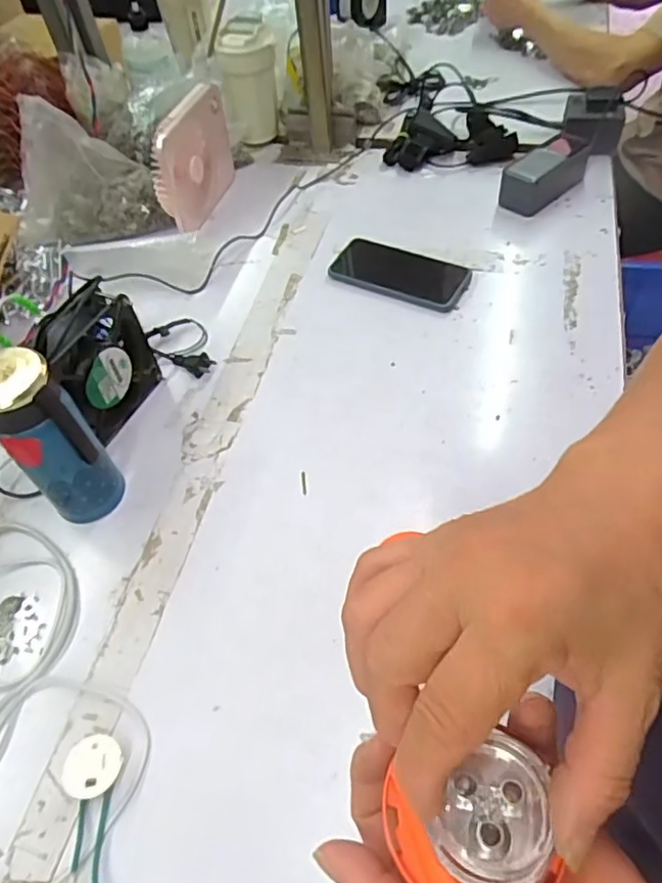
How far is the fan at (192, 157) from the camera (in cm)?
78.4
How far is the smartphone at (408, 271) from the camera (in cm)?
70.9
